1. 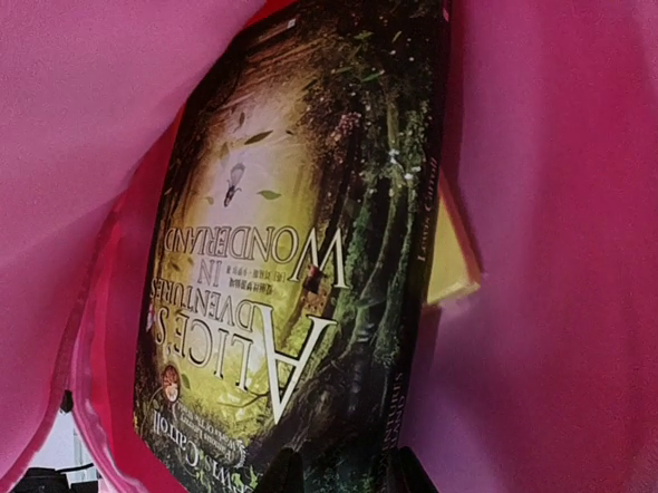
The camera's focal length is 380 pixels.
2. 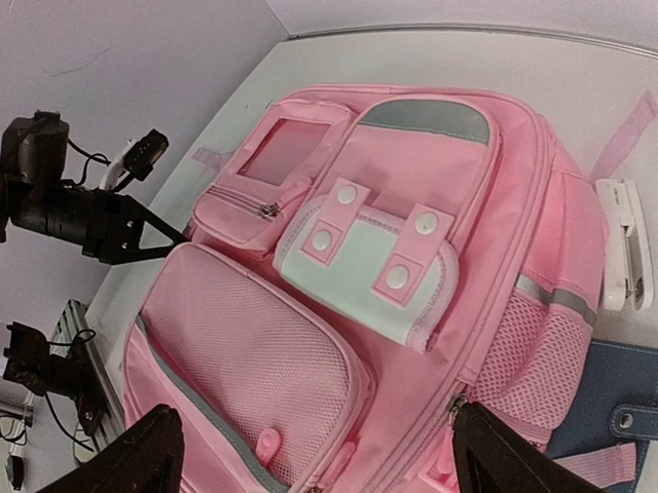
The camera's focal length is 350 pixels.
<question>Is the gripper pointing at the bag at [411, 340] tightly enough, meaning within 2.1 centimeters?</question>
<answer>Nope</answer>
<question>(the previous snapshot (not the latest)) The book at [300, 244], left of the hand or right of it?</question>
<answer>Left</answer>
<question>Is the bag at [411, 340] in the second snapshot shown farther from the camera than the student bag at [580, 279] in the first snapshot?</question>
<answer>Yep</answer>
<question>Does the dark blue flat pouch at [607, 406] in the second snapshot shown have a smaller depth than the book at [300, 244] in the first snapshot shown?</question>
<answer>Nope</answer>
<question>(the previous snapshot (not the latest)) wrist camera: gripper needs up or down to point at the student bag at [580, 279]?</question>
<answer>Up</answer>
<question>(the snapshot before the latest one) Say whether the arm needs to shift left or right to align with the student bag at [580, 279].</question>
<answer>Right</answer>
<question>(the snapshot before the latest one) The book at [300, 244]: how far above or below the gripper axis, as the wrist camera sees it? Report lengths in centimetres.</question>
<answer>4.6 centimeters up</answer>
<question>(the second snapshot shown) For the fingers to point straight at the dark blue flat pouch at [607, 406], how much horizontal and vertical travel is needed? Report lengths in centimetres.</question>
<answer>19.0 centimeters to the right, 8.3 centimeters down</answer>
